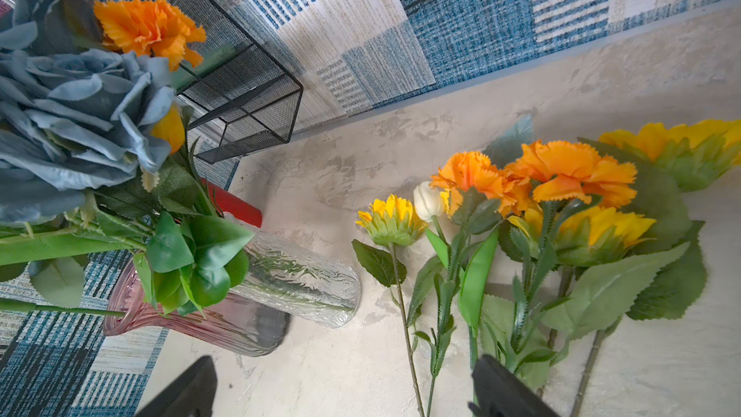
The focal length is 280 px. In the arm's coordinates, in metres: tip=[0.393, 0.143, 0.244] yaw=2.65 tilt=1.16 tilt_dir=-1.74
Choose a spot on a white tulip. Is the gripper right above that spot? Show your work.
White tulip: pixel (429, 204)
Spot straight below the gripper: (496, 403)
Error right in the picture ≈ -0.010 m
Error up in the picture ≈ 0.178 m
Picture right, in the arm's axes = (cos(yaw), sin(yaw)) = (cos(2.65), sin(2.65)) = (-0.882, 0.472)
Picture up, in the arm's axes = (-sin(yaw), cos(yaw)) = (-0.472, -0.882)
Move = error right × picture right + error up × picture up = -0.010 × (-0.882, 0.472) + 0.178 × (-0.472, -0.882) = (-0.075, -0.162) m
New position = tip + move = (0.393, 0.143) + (-0.075, -0.162) = (0.318, -0.019) m
Length of the move = √((-0.075)² + (-0.162)²) = 0.179 m
Lined up (within 0.02 m)? 0.179 ≥ 0.02, so no
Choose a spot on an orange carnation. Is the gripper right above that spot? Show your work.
Orange carnation: pixel (571, 168)
Spot straight below the gripper: (496, 403)
Error right in the picture ≈ 0.105 m
Error up in the picture ≈ 0.123 m
Picture right, in the arm's axes = (cos(yaw), sin(yaw)) = (cos(2.65), sin(2.65)) = (-0.882, 0.472)
Picture up, in the arm's axes = (-sin(yaw), cos(yaw)) = (-0.472, -0.882)
Move = error right × picture right + error up × picture up = 0.105 × (-0.882, 0.472) + 0.123 × (-0.472, -0.882) = (-0.151, -0.059) m
New position = tip + move = (0.393, 0.143) + (-0.151, -0.059) = (0.242, 0.084) m
Length of the move = √((-0.151)² + (-0.059)²) = 0.162 m
Lined up (within 0.02 m)? 0.162 ≥ 0.02, so no
